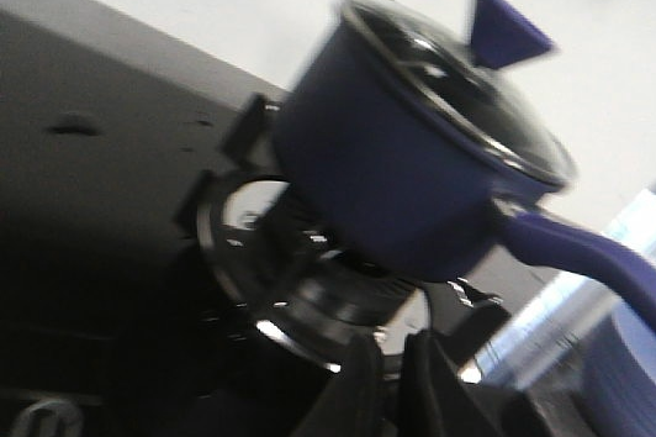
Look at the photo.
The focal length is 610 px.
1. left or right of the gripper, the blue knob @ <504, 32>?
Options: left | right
right
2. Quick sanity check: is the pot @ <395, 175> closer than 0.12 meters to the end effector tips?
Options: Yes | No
No
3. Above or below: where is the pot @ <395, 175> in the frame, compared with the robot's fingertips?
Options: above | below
above
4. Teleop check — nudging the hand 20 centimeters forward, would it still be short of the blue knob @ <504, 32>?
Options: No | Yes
Yes
